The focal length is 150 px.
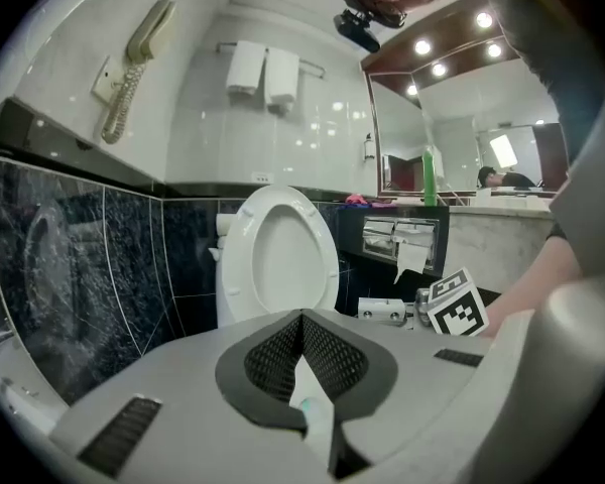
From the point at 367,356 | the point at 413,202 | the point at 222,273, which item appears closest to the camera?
the point at 367,356

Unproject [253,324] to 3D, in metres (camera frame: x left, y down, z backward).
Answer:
(0.030, 0.051, -0.086)

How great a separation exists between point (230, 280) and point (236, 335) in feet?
1.040

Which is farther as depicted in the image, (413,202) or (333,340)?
(413,202)

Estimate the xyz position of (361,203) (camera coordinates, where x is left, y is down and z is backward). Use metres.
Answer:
(-0.299, -0.195, -0.727)

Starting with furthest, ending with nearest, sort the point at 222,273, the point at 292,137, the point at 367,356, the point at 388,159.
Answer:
the point at 388,159
the point at 292,137
the point at 222,273
the point at 367,356

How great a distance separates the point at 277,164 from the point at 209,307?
0.705m

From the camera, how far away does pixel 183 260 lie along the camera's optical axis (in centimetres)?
51.6

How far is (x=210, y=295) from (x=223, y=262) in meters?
0.359

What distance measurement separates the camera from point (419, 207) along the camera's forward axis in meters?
0.420

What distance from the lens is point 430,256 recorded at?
40.9 cm

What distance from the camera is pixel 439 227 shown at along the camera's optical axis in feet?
1.234

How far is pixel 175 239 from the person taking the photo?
1.616 ft

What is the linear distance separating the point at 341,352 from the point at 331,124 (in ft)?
3.138

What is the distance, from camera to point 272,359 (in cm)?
7.2

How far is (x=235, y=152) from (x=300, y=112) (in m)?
0.402

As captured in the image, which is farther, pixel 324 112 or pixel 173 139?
pixel 324 112

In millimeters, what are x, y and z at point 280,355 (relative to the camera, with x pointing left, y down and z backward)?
(12, 67, -78)

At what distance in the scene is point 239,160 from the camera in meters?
0.548

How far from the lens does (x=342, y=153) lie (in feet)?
2.492

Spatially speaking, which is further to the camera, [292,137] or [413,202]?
[413,202]

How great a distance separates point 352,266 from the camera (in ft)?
2.996

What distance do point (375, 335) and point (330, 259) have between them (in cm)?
41.7
